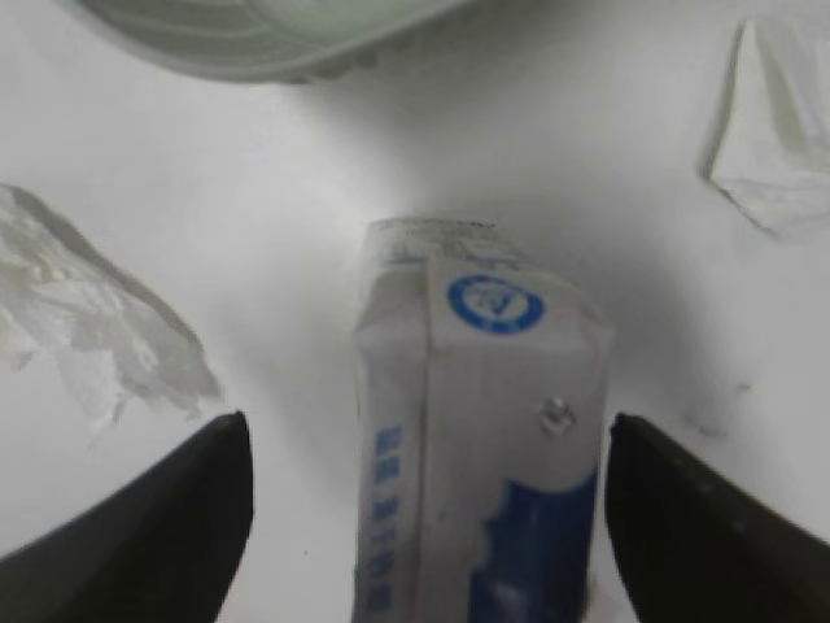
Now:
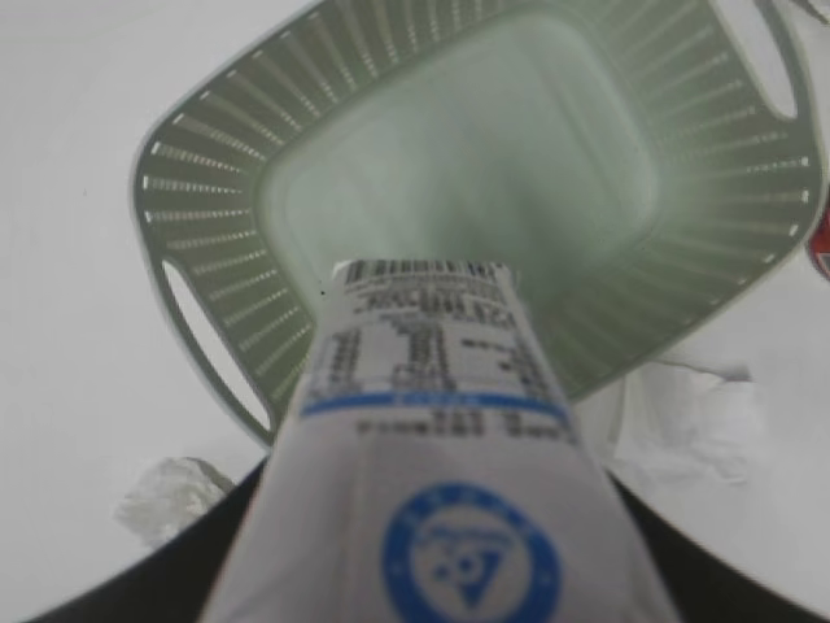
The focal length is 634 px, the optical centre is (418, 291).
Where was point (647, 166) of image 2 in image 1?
out of view
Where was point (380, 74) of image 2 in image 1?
out of view
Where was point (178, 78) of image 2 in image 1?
out of view
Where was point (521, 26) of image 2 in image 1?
out of view
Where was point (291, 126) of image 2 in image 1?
out of view
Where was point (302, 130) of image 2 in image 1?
out of view
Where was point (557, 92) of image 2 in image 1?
out of view
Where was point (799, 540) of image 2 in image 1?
out of view
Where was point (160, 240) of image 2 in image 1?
out of view
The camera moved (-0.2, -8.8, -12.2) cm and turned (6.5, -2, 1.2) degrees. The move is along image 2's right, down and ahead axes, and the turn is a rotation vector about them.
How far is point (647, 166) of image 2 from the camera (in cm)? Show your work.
Match in image 1: out of view, so can't triangulate
Estimated depth ≈ 29.7 cm
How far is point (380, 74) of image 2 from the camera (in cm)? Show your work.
Match in image 1: out of view, so can't triangulate
Estimated depth ≈ 28.6 cm
